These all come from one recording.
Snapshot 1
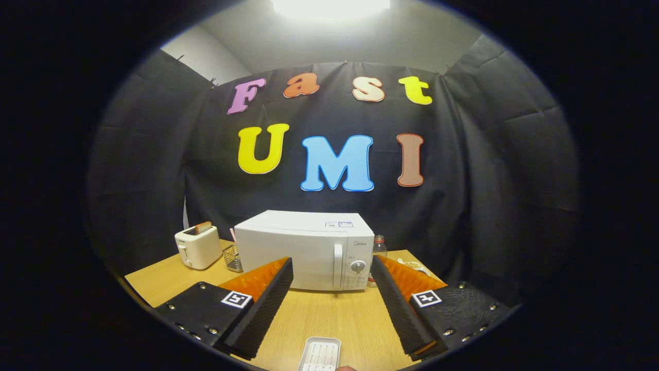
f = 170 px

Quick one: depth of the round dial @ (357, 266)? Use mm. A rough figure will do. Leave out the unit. 413
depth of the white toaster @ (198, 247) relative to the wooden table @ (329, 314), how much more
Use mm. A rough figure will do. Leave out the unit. 111
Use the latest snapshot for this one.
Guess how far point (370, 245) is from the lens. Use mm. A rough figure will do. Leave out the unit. 415
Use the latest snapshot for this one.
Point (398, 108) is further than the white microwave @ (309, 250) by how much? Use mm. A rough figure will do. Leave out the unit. 335
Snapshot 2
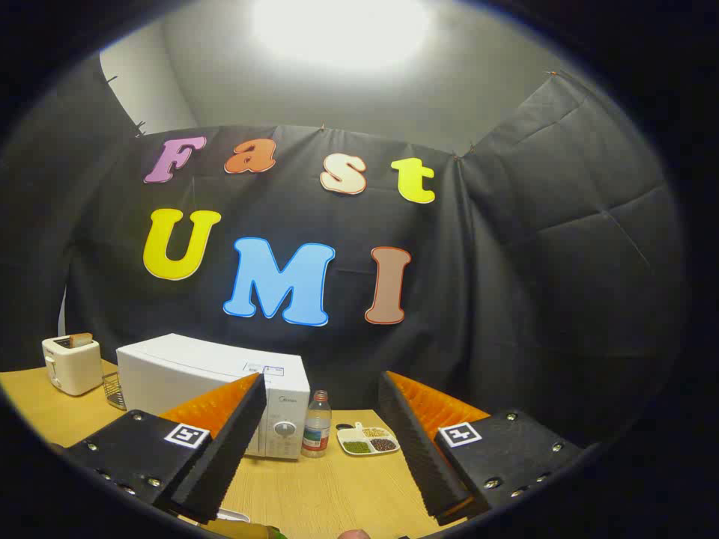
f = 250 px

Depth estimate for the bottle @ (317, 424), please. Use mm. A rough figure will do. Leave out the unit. 393
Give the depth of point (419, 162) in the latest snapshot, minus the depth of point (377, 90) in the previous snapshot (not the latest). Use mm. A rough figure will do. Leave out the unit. 235
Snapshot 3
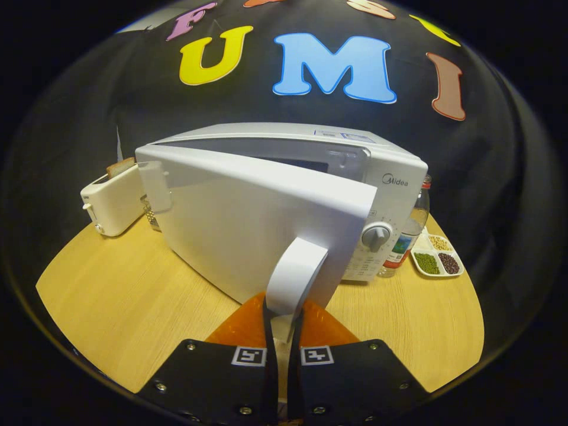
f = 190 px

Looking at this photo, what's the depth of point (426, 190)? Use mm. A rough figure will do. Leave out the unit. 223
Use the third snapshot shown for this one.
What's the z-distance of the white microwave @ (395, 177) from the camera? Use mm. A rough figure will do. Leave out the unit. 173
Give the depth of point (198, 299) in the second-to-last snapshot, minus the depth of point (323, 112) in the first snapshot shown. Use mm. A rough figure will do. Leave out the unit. -108
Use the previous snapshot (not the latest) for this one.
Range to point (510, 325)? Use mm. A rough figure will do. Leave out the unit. 629
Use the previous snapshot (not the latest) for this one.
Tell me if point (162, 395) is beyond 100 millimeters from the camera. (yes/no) Yes
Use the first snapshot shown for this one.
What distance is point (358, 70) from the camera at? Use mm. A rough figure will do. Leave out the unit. 760
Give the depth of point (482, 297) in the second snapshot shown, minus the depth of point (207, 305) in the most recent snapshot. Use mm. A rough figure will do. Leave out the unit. 498
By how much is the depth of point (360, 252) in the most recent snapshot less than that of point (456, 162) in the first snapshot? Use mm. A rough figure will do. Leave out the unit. 438
